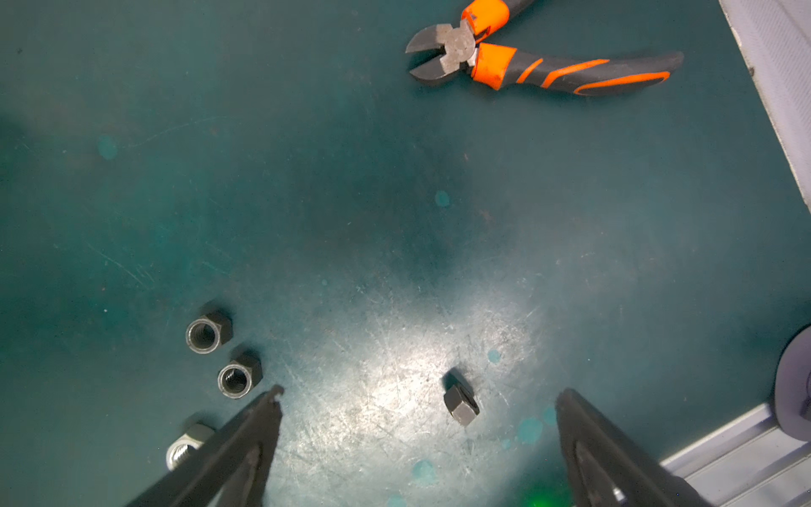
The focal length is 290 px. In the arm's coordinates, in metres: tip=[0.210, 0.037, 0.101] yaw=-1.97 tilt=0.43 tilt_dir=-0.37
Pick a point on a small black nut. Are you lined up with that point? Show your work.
Small black nut: at (460, 404)
Going straight down, the gripper lands at: (417, 322)
Offset right in the picture ≈ 0.026 m
Offset up in the picture ≈ -0.040 m
Picture right, in the arm's axes = (cos(yaw), sin(yaw)) = (cos(-1.97), sin(-1.97)) = (-0.389, -0.921)
Picture up, in the arm's axes = (-sin(yaw), cos(yaw)) = (0.921, -0.389)
Move = offset right * picture right + offset up * picture up = 0.026 * (-0.389, -0.921) + (-0.040) * (0.921, -0.389) = (-0.047, -0.008) m
Goal = tip + move = (0.210, 0.037) + (-0.047, -0.008) = (0.163, 0.029) m
Length of the move = sqrt((-0.047)^2 + (-0.008)^2) = 0.048 m
Lined up (within 0.02 m)? 0.048 >= 0.02, so no
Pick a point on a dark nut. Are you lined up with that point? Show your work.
Dark nut: at (206, 331)
Going straight down, the gripper lands at: (417, 322)
Offset right in the picture ≈ -0.132 m
Offset up in the picture ≈ -0.003 m
Picture right, in the arm's axes = (cos(yaw), sin(yaw)) = (cos(-1.97), sin(-1.97)) = (-0.389, -0.921)
Picture up, in the arm's axes = (-sin(yaw), cos(yaw)) = (0.921, -0.389)
Move = offset right * picture right + offset up * picture up = -0.132 * (-0.389, -0.921) + (-0.003) * (0.921, -0.389) = (0.049, 0.123) m
Goal = tip + move = (0.210, 0.037) + (0.049, 0.123) = (0.259, 0.160) m
Length of the move = sqrt(0.049^2 + 0.123^2) = 0.132 m
Lined up (within 0.02 m)? 0.132 >= 0.02, so no
